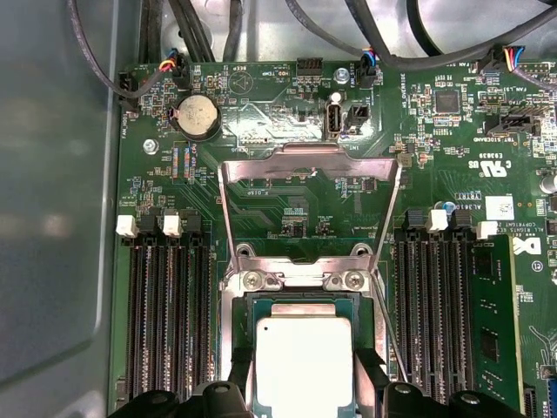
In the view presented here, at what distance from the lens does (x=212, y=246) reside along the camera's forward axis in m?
0.164

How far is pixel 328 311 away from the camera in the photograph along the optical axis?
15.4 cm

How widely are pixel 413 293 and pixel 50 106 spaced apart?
6.60 inches

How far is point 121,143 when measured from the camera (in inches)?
6.71

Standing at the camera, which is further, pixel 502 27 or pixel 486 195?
pixel 502 27

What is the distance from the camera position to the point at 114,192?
168 mm

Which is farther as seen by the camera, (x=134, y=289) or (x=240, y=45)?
(x=240, y=45)

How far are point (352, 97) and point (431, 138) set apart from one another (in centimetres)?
4.3

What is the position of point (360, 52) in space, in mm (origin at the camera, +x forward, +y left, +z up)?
(148, -36, 70)

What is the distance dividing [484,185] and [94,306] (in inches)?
7.46

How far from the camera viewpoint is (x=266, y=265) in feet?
0.502

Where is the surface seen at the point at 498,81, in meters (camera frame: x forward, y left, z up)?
(0.169, -0.110, 0.066)

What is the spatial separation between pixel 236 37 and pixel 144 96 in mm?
61

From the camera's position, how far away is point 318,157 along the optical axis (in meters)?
0.106

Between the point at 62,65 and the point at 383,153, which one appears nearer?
the point at 62,65

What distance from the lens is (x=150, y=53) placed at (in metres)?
0.189

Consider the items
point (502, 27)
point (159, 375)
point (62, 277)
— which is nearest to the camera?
point (62, 277)

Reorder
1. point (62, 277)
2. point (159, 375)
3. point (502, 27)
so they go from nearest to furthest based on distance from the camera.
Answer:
1. point (62, 277)
2. point (159, 375)
3. point (502, 27)

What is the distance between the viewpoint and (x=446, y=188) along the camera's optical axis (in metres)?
0.165

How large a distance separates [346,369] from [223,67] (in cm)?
15.3

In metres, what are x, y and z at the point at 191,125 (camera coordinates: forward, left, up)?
(0.165, 0.041, 0.042)

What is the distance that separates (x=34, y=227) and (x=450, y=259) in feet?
0.552

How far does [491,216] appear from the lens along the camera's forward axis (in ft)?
0.534
